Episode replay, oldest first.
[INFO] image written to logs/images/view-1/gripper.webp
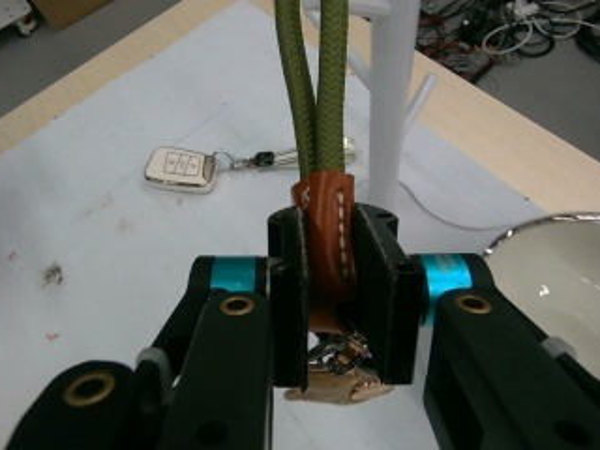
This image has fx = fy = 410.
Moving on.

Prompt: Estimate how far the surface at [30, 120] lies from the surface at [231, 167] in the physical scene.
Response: 279 mm

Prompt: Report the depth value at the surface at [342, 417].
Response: 272 mm

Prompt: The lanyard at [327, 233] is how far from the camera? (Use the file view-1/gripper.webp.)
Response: 96 mm

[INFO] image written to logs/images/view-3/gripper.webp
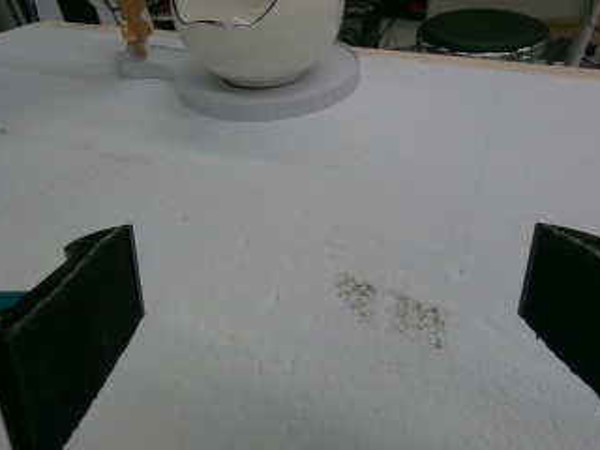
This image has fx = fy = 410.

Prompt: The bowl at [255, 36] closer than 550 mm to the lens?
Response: yes

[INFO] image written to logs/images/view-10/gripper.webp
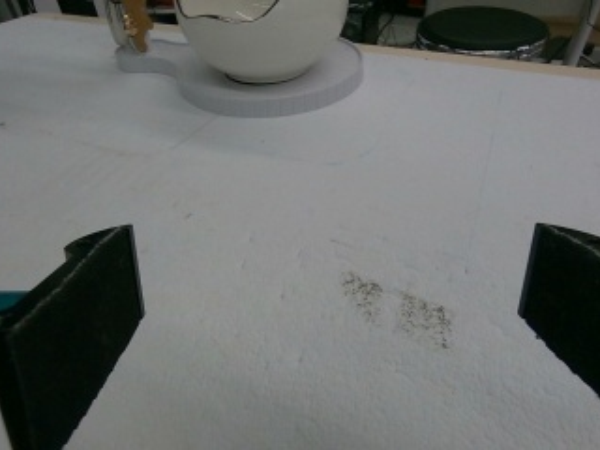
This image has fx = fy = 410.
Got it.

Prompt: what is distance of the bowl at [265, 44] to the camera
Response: 287 mm

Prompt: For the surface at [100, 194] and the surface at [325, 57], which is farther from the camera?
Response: the surface at [325, 57]

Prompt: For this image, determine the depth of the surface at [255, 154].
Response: 277 mm

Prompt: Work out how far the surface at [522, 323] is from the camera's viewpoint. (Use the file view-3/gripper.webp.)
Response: 171 mm

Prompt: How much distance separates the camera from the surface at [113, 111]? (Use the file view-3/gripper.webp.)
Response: 348 mm

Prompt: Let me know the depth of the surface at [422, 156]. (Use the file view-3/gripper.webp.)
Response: 268 mm

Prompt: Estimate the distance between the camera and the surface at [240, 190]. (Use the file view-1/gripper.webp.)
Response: 364 mm

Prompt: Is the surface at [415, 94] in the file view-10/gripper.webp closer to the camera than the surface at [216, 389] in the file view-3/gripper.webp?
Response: no

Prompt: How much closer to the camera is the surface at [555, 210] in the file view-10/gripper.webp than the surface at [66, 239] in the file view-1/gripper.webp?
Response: 142 mm

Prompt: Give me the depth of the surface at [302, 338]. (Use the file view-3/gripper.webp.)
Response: 170 mm

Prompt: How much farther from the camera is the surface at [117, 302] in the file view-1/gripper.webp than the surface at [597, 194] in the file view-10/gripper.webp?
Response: 98 mm

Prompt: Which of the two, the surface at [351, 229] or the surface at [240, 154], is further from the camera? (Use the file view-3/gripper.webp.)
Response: the surface at [240, 154]

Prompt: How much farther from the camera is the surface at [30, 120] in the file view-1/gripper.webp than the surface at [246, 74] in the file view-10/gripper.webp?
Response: 150 mm

